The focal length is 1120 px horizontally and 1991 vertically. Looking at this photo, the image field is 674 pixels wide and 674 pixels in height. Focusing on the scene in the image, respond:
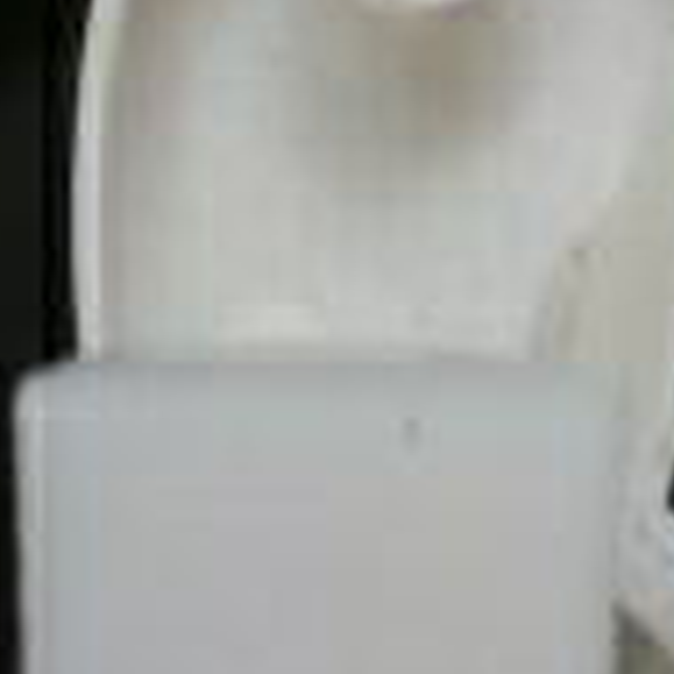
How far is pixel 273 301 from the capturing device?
165 millimetres

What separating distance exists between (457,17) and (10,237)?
2.72 inches

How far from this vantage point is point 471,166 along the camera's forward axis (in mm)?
169

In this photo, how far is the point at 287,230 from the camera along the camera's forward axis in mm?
165

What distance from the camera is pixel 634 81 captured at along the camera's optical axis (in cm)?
17.1

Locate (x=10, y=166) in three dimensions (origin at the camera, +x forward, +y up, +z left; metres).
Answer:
(0.164, 0.014, 0.049)

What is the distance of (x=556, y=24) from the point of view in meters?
0.169

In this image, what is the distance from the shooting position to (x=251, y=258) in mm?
164

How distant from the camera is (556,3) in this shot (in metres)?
0.169

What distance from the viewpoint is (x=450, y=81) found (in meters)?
0.168

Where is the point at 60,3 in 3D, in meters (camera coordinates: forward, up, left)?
(0.164, 0.028, 0.041)

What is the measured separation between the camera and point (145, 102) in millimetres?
157

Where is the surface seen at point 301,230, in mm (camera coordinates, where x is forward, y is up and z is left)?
(166, 9, 5)
